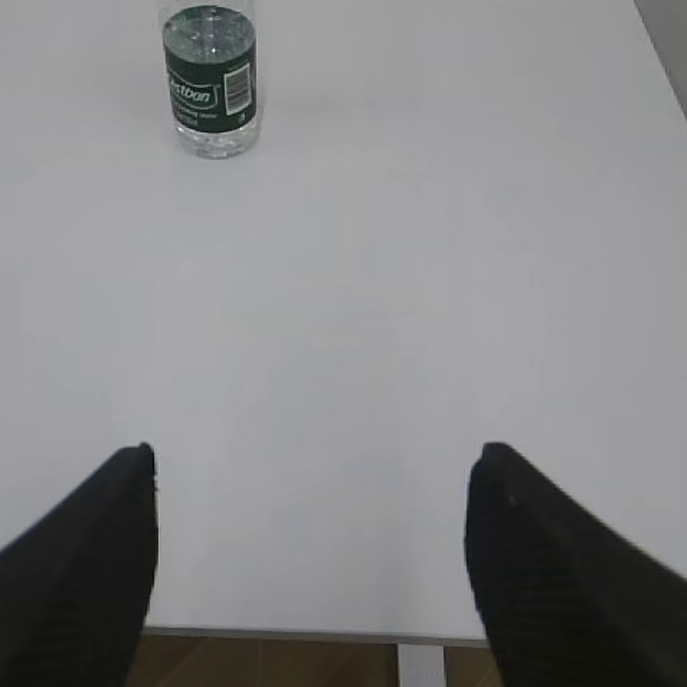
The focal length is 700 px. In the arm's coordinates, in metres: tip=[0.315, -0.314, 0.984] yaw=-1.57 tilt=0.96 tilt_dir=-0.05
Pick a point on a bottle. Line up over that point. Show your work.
Bottle: pixel (210, 39)
Spot straight below the gripper: (260, 637)
Offset right in the image ≈ -0.039 m
Offset up in the image ≈ 0.318 m
Image right, in the arm's axes = (cos(yaw), sin(yaw)) = (cos(-1.57), sin(-1.57)) = (0.001, -1.000)
Image up, in the arm's axes = (-sin(yaw), cos(yaw)) = (1.000, 0.001)
Move = offset right * image right + offset up * image up = -0.039 * (0.001, -1.000) + 0.318 * (1.000, 0.001) = (0.318, 0.039) m
Target = tip + move = (0.315, -0.314) + (0.318, 0.039) = (0.633, -0.275) m
Distance to move = sqrt(0.318^2 + 0.039^2) = 0.320 m
Lined up to begin with (within 0.02 m)? 0.320 >= 0.02, so no
